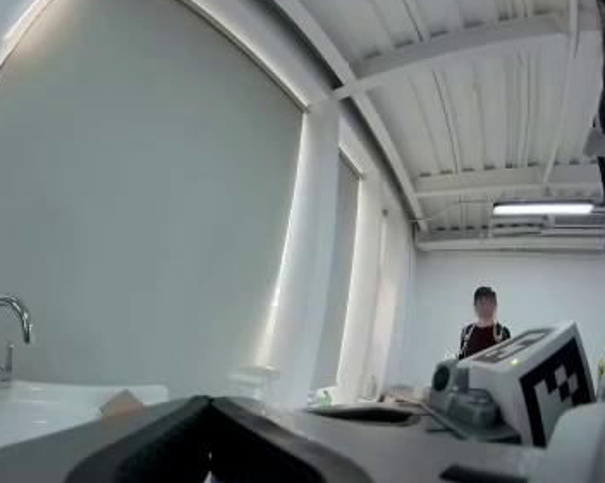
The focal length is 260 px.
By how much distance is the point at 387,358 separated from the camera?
2.974 metres

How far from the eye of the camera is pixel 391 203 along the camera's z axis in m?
3.313

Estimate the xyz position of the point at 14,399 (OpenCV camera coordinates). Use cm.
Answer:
(-58.2, 33.8, 25.1)

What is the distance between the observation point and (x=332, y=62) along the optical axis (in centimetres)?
165.1

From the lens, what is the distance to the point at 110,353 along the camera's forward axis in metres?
0.630

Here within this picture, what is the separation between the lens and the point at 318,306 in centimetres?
154.6

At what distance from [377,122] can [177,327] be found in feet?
7.246

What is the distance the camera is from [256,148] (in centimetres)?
137.7

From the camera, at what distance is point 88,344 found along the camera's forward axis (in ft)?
1.863

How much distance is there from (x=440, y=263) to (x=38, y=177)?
176.94 inches

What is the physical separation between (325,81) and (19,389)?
2.295m

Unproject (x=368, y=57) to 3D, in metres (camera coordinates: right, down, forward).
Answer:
(0.562, -1.334, 1.813)

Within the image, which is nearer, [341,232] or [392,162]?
[341,232]

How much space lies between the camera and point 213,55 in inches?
45.44

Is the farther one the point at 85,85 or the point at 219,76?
the point at 219,76

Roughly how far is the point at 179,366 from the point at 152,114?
1.026 meters

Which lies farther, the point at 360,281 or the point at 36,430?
the point at 360,281

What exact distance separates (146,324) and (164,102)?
2.917 ft

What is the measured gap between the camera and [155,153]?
0.842 meters

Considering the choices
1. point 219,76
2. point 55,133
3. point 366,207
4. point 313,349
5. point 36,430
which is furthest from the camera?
point 366,207

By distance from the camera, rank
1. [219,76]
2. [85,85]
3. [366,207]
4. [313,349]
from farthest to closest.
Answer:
1. [366,207]
2. [313,349]
3. [219,76]
4. [85,85]

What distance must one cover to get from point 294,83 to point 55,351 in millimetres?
1971

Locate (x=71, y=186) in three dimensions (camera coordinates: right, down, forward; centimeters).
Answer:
(-67.2, -19.7, 56.8)
